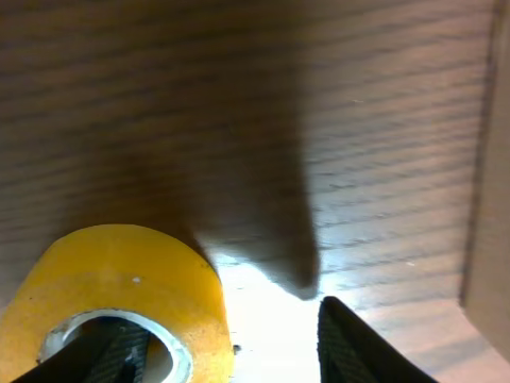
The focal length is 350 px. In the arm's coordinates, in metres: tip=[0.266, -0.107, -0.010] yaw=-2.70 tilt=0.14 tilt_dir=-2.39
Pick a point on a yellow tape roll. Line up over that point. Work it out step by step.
Yellow tape roll: at (119, 267)
Spot straight below the gripper: (226, 314)
Gap right in the image ~ -0.024 m
Gap up in the image ~ 0.026 m
Image right, in the arm's axes = (cos(yaw), sin(yaw)) = (cos(-2.70), sin(-2.70)) = (-0.904, -0.427)
Image up, in the arm's axes = (-sin(yaw), cos(yaw)) = (0.427, -0.904)
Move = gap right * image right + gap up * image up = -0.024 * (-0.904, -0.427) + 0.026 * (0.427, -0.904) = (0.033, -0.013) m
New position = tip + move = (0.266, -0.107) + (0.033, -0.013) = (0.299, -0.120) m
Length of the move = sqrt(0.033**2 + (-0.013)**2) = 0.035 m
Lined up before moving (within 0.02 m)? 0.035 >= 0.02, so no
